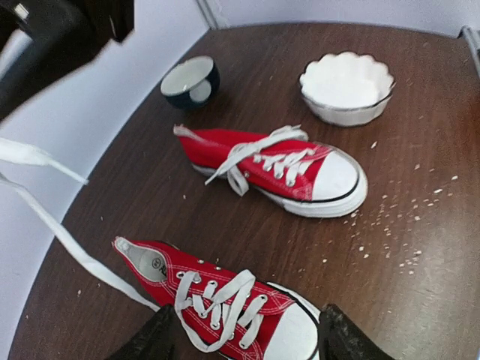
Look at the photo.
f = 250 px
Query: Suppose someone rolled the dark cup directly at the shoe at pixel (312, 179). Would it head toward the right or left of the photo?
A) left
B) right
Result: B) right
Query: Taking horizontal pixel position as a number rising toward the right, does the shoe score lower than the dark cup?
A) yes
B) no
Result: B) no
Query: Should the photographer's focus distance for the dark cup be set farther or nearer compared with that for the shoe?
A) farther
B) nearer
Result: A) farther
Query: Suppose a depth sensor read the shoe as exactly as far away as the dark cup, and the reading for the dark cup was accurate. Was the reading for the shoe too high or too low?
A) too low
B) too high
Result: B) too high
